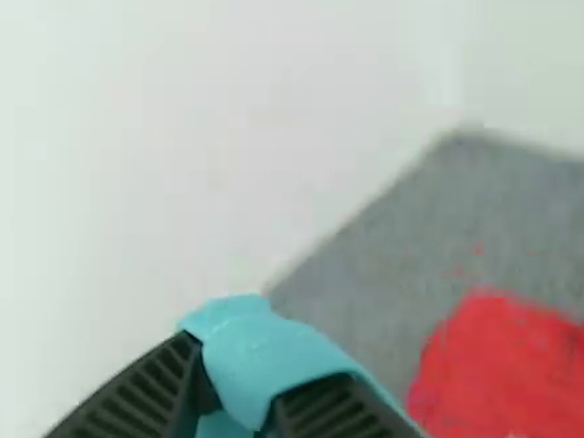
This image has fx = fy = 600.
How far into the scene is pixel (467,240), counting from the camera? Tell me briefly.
Looking through the camera, pixel (467,240) is about 62.1 cm away.

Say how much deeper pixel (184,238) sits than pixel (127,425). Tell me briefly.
In this image, pixel (184,238) is behind pixel (127,425) by roughly 44.2 cm.

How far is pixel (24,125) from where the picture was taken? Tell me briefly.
Along the camera's viewing axis, pixel (24,125) is 41.4 cm out.

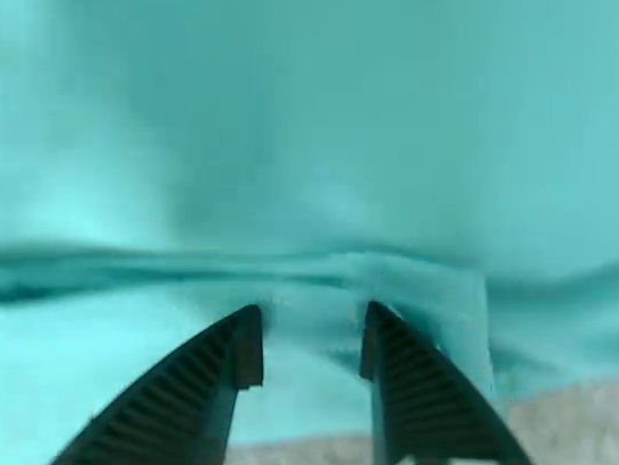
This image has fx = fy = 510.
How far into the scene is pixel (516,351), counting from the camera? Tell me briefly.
Looking through the camera, pixel (516,351) is about 13.3 cm away.

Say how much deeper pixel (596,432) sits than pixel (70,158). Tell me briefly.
In this image, pixel (596,432) is behind pixel (70,158) by roughly 6.2 cm.

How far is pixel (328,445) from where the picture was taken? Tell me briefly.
Along the camera's viewing axis, pixel (328,445) is 16.4 cm out.

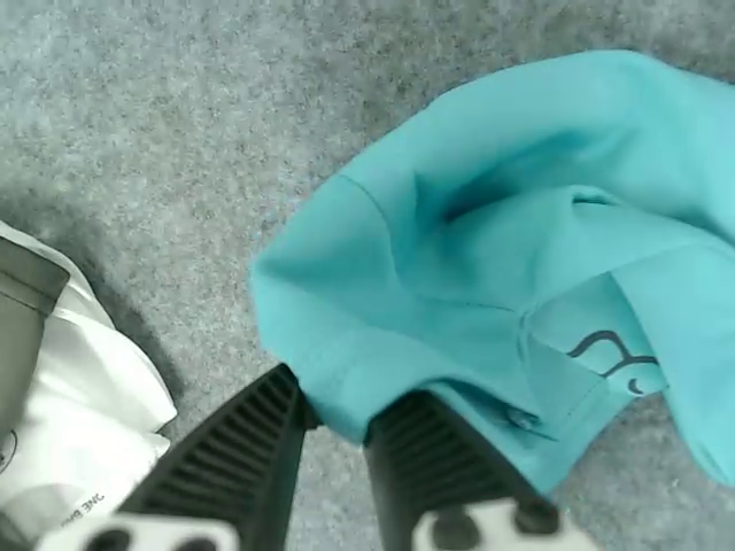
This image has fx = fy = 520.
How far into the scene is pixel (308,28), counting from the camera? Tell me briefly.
Looking through the camera, pixel (308,28) is about 20.6 cm away.

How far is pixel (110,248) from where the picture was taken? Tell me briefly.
Along the camera's viewing axis, pixel (110,248) is 22.3 cm out.

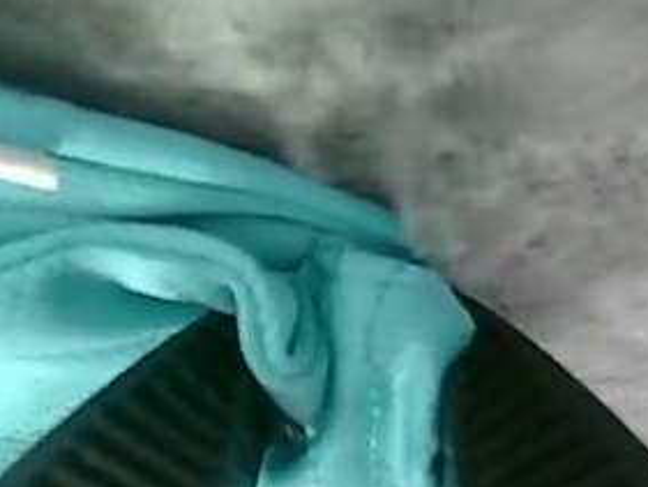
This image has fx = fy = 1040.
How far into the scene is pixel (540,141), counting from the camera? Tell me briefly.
Looking through the camera, pixel (540,141) is about 9.2 cm away.

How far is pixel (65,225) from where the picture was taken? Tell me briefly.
Along the camera's viewing axis, pixel (65,225) is 10.5 cm out.

